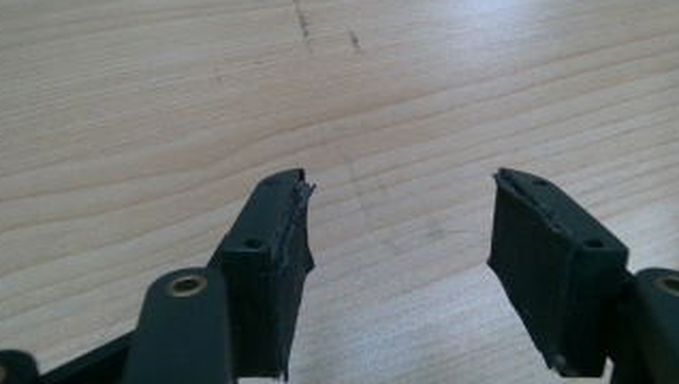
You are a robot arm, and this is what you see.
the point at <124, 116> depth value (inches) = 7.6
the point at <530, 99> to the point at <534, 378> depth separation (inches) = 2.2
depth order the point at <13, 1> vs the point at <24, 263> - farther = point at <13, 1>
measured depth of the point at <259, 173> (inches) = 6.9
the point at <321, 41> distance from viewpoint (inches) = 8.4
